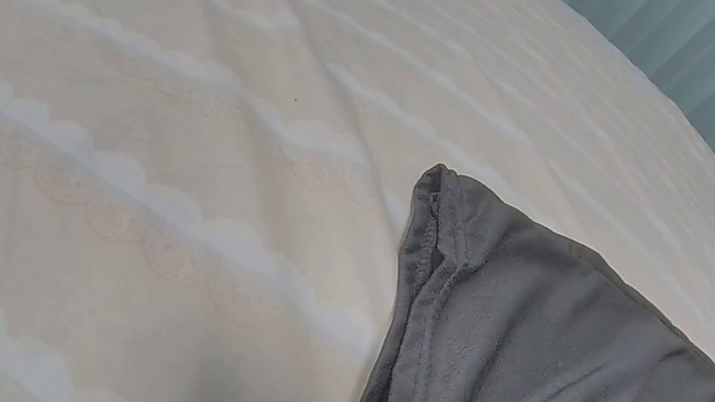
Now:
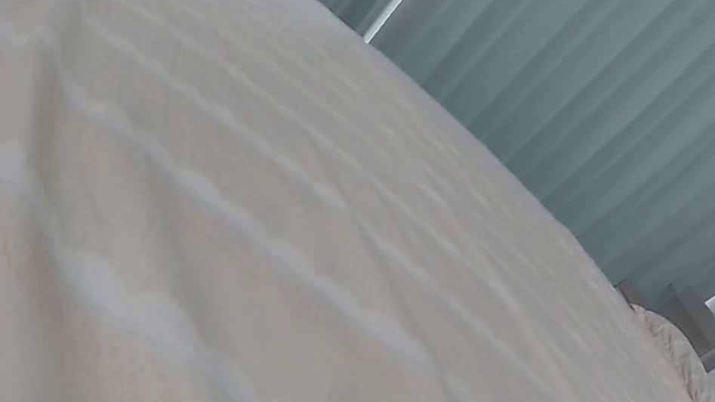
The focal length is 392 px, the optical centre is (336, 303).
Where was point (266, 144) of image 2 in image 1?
[411, 17]
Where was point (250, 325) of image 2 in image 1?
[431, 107]
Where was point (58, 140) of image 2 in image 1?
[300, 15]
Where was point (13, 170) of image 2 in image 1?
[289, 28]
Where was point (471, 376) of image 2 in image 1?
[567, 165]
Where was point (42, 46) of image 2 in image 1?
out of view
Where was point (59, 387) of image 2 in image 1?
[354, 115]
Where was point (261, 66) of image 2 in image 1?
out of view
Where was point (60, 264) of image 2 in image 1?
[333, 69]
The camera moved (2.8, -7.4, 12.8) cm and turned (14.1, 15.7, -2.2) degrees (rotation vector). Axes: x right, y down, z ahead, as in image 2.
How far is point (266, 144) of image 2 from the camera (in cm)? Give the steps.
Same point in image 1: (411, 17)
Lens distortion: too large to triangulate
Depth ~ 23.8 cm
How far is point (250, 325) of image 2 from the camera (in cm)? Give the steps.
Same point in image 1: (431, 107)
Lens distortion: too large to triangulate
Depth ~ 14.7 cm
